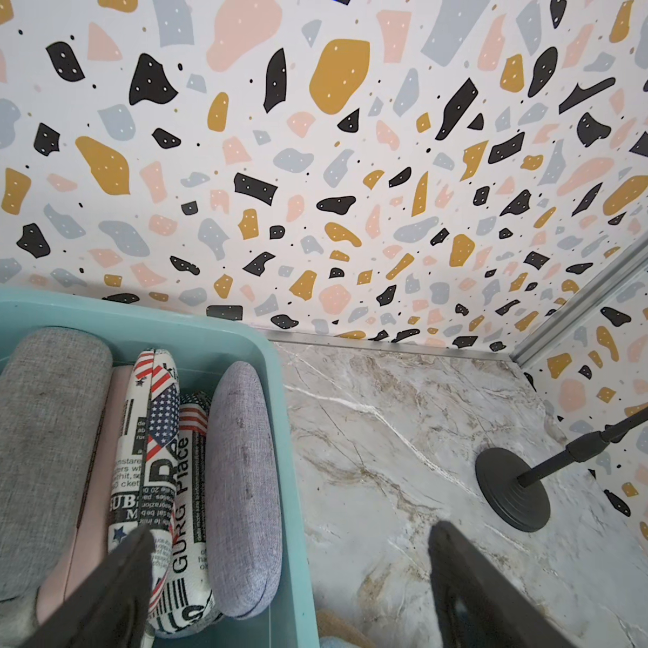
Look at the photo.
(1) How far ahead of the fingertips is the flag-print newsprint case at pixel 148,449, measured along the gripper's pointing direction?
[A] 55 millimeters
[B] 227 millimeters
[C] 112 millimeters
[D] 459 millimeters
Solution: C
(2) Determine whether the lavender case at pixel 242,487 or the grey case at pixel 13,465 is closer to the gripper's fingertip.
[A] the lavender case
[B] the grey case
Solution: A
(3) Find the left/right offset of the flag-print newsprint case at pixel 148,449 relative to the tips of the gripper.
[A] 88 millimeters left
[B] 88 millimeters right
Solution: A
